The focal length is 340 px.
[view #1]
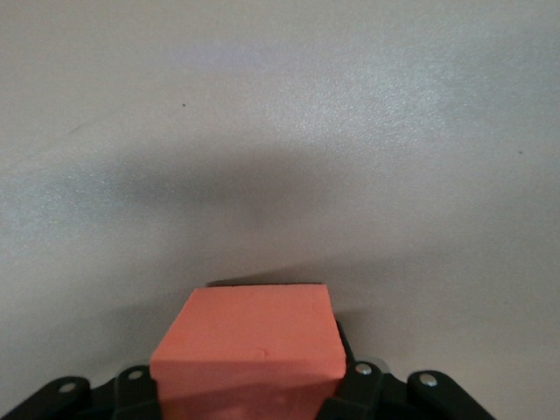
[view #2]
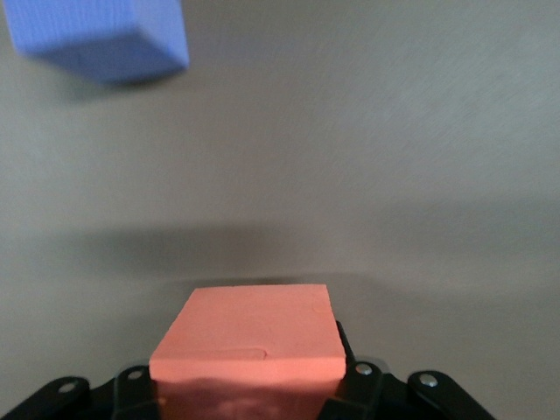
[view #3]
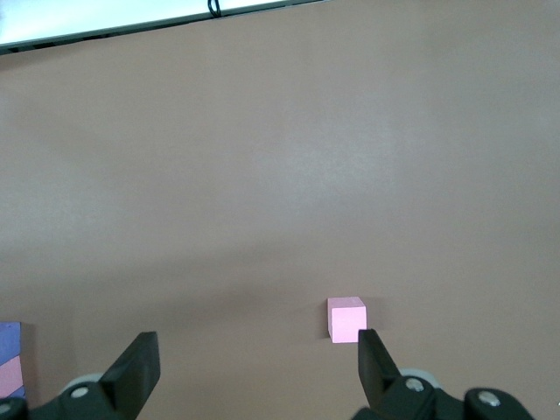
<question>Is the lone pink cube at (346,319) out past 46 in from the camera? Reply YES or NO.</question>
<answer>NO</answer>
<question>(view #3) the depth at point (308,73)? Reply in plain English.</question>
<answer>Point (308,73) appears at a camera distance of 24.6 in.</answer>
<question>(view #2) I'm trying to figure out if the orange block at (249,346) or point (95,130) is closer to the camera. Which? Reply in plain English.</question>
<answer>Weighing the orange block at (249,346) against point (95,130) for camera distance, the nearer is the orange block at (249,346).</answer>
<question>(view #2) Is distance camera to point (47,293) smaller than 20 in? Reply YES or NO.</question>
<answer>YES</answer>
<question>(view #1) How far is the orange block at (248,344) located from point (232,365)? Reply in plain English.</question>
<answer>Point (232,365) lies at a distance from the orange block at (248,344) of about 0.4 in.</answer>
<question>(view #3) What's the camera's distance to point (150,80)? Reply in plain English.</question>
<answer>Measured from the camera, point (150,80) is 24.7 in away.</answer>
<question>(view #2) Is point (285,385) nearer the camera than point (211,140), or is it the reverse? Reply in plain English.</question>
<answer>For point (285,385) versus point (211,140), closer to the camera is point (285,385).</answer>
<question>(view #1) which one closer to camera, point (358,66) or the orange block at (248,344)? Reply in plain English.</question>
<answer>Of the two, point (358,66) and the orange block at (248,344), the one nearest the camera is the orange block at (248,344).</answer>
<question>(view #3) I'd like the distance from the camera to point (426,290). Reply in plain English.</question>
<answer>Point (426,290) appears at a camera distance of 25.2 in.</answer>
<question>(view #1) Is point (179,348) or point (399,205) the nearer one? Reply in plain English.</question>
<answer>Of the two, point (179,348) and point (399,205), the one nearest the camera is point (179,348).</answer>
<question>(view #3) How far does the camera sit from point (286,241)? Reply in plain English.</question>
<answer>The camera sees point (286,241) at a depth of 25.1 in.</answer>
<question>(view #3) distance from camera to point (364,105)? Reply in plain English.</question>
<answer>Point (364,105) sits 24.7 in from the camera.</answer>
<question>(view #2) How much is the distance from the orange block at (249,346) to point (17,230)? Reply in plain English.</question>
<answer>The segment joining the orange block at (249,346) and point (17,230) has a length of 7.7 in.</answer>
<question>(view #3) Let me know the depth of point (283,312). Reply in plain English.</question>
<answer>Looking through the camera, point (283,312) is about 25.3 in away.</answer>
